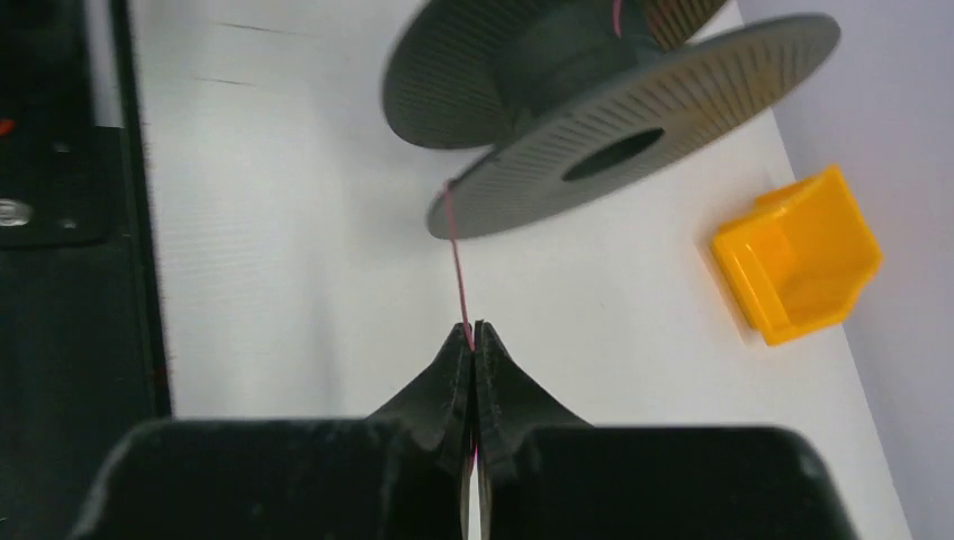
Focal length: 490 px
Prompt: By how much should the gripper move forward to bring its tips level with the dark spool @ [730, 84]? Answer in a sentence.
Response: Along where the gripper points, the separation between its tips and the dark spool @ [730, 84] is 8.4 centimetres.

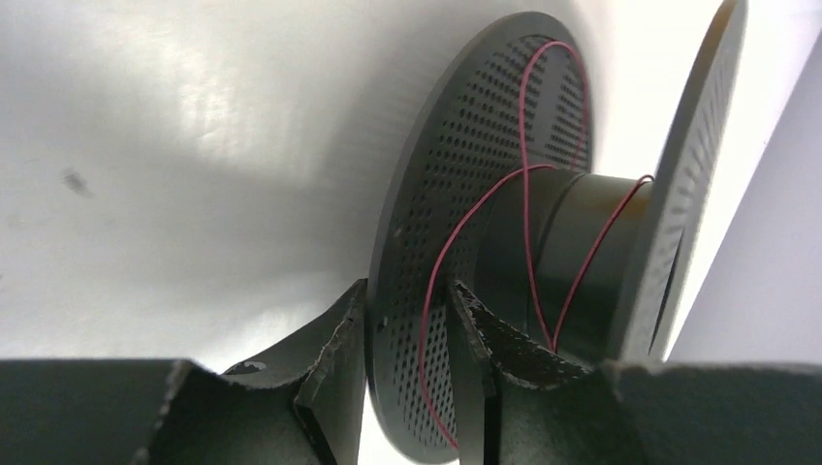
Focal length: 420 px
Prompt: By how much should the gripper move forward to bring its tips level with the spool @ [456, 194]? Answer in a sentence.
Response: Along where the gripper points, the separation between its tips and the spool @ [456, 194] is 2.9 centimetres.

